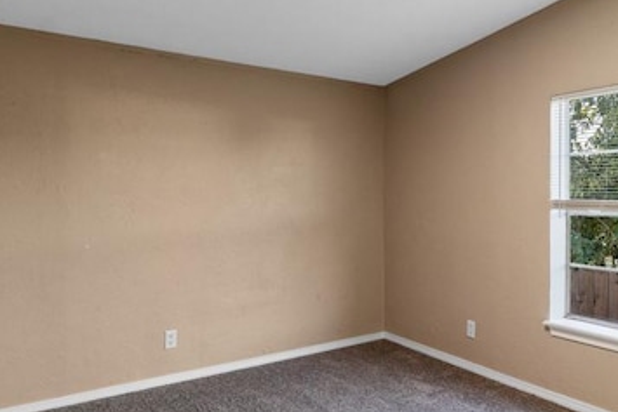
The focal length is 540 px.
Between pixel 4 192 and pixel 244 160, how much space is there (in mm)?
1391

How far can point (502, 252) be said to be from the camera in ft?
11.0

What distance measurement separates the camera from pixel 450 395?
323 centimetres

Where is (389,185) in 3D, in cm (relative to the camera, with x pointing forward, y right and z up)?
(443, 68, 18)

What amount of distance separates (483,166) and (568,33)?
0.99 metres

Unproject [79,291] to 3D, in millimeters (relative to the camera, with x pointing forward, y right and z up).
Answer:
(3390, -1310, -493)

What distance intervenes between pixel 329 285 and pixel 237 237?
2.82 ft

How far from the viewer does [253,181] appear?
3910 millimetres

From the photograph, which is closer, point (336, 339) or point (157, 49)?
point (157, 49)

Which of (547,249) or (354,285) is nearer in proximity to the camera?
(547,249)

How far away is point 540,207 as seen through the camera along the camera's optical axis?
309 cm

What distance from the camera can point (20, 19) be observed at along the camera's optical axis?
122 inches

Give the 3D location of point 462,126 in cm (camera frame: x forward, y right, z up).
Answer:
(364, 108, 56)

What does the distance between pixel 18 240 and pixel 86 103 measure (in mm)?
857

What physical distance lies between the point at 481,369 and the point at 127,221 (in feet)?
8.13

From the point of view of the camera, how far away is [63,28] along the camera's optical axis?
3.22 meters

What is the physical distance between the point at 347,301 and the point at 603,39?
8.73 feet

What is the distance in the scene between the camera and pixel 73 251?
3367mm

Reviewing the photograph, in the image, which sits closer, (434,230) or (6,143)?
(6,143)

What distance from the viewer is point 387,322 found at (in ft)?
14.8

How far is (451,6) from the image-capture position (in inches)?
116
